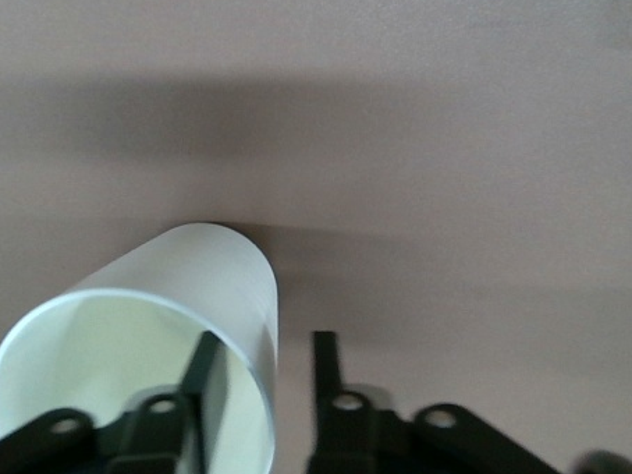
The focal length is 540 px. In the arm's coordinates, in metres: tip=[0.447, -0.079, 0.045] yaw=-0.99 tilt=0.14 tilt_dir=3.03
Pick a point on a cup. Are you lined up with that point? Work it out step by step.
Cup: at (116, 338)
Where the gripper would land: (271, 347)
Offset right in the picture ≈ -0.059 m
Offset up in the picture ≈ -0.008 m
Picture right, in the arm's axes = (cos(yaw), sin(yaw)) = (cos(-0.99), sin(-0.99)) = (0.549, -0.836)
Picture up, in the arm's axes = (-sin(yaw), cos(yaw)) = (0.836, 0.549)
Move = offset right · picture right + offset up · picture up = -0.059 · (0.549, -0.836) + (-0.008) · (0.836, 0.549) = (-0.039, 0.045) m
Target = tip + move = (0.447, -0.079) + (-0.039, 0.045) = (0.408, -0.034) m
Distance to move = √((-0.039)² + 0.045²) = 0.060 m
Lined up (within 0.02 m)? 0.060 ≥ 0.02, so no
